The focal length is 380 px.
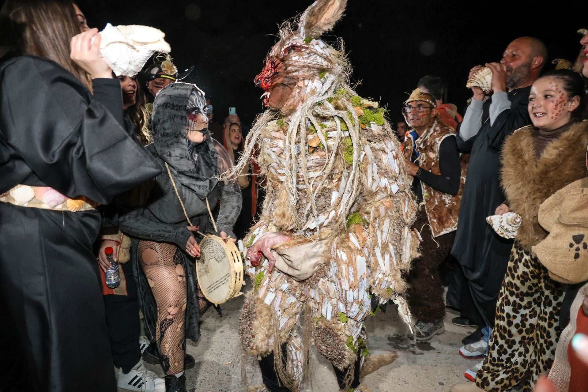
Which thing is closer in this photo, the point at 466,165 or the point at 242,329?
the point at 242,329

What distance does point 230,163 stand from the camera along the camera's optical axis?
3.09 m

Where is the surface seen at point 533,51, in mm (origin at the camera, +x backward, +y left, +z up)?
(-3018, -1913, 1154)

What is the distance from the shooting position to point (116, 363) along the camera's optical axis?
2.83 meters

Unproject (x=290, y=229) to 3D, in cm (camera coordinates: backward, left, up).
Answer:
(-215, 2, -19)

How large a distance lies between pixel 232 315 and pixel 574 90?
3378 mm

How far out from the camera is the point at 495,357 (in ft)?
8.25

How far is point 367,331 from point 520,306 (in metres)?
1.49

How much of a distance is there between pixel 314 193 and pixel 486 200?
5.50ft

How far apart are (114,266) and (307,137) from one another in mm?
1637

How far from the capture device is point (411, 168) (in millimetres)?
3297

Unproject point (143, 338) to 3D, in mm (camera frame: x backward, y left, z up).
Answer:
(-3396, 1354, -1282)

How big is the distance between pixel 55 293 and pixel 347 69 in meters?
1.85

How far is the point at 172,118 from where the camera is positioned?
2486 millimetres

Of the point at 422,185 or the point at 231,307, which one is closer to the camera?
the point at 422,185

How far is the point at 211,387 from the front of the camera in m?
2.82

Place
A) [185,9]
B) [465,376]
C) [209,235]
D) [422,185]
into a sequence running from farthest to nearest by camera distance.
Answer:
[185,9]
[422,185]
[465,376]
[209,235]

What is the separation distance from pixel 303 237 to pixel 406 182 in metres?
0.67

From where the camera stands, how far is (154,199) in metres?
2.51

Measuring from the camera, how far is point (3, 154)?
4.69 feet

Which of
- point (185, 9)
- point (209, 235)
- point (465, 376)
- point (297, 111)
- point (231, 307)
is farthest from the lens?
point (185, 9)

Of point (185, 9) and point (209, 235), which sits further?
point (185, 9)

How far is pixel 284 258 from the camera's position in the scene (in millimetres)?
2070
